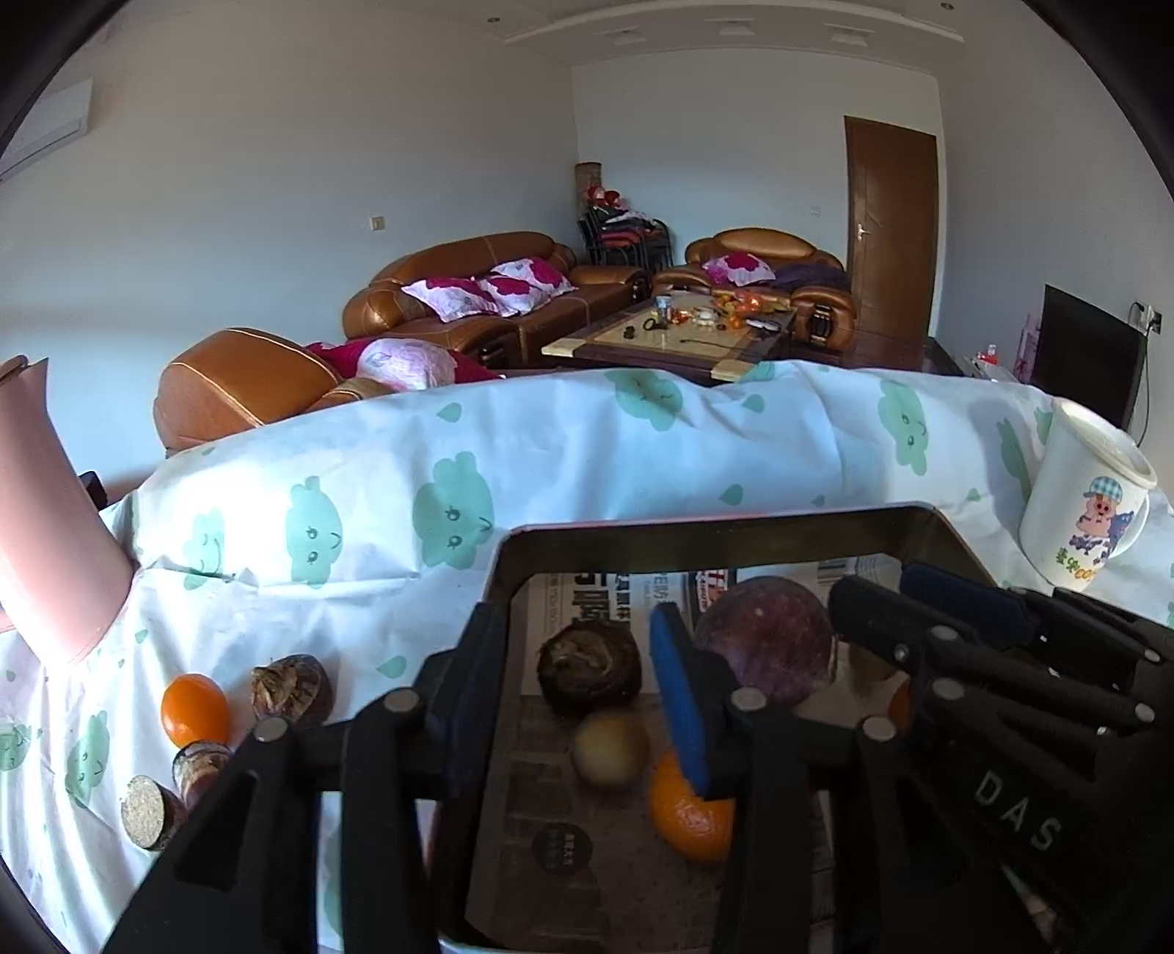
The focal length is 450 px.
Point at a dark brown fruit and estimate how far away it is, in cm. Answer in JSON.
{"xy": [588, 665], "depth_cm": 14.8}
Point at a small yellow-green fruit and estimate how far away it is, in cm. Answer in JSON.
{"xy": [610, 749], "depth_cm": 12.7}
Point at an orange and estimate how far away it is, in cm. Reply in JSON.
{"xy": [690, 815], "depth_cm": 9.4}
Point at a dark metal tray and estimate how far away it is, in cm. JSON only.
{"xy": [507, 566], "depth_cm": 17.4}
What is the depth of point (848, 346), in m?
2.64
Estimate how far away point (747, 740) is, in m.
0.07
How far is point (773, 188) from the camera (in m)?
3.00
